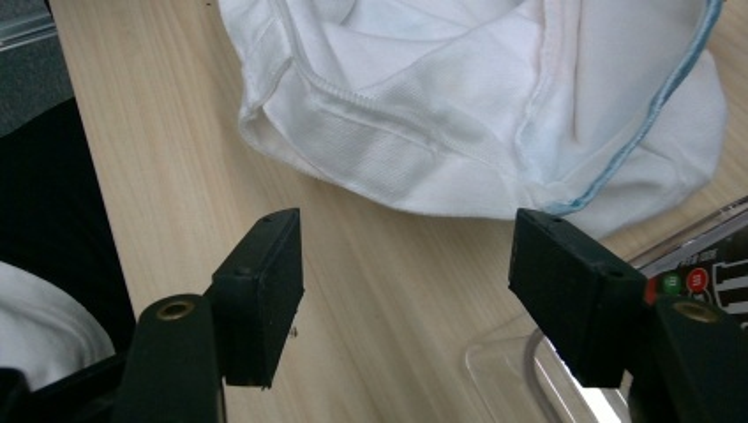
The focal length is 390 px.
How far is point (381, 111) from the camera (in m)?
0.123
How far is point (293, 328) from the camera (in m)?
0.168
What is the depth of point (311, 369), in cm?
16.3
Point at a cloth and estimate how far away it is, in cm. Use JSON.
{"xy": [477, 108], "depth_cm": 15.0}
